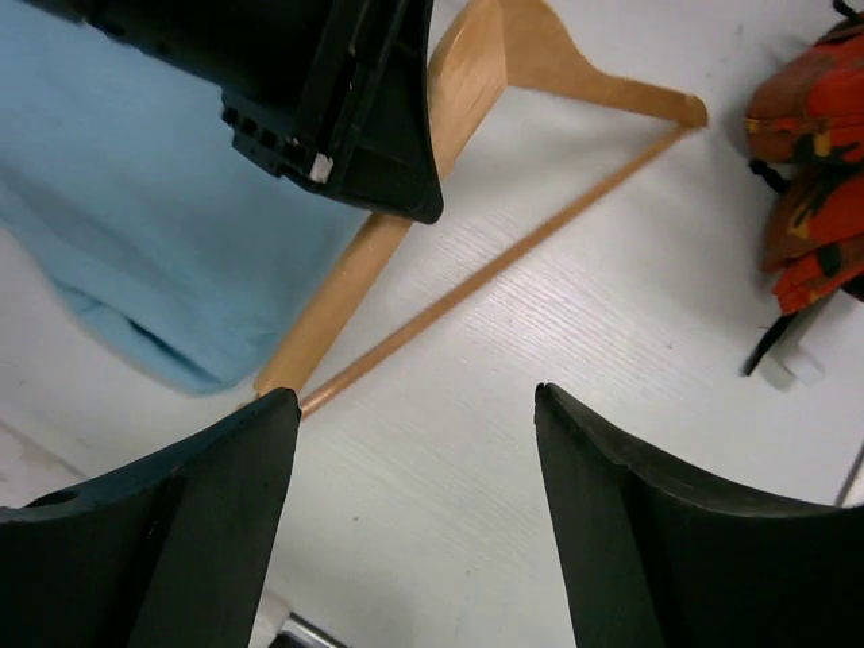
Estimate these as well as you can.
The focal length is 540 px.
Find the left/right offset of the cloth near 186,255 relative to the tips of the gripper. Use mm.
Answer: 161 millimeters to the left
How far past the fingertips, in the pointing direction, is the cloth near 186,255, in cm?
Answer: 18.7 centimeters
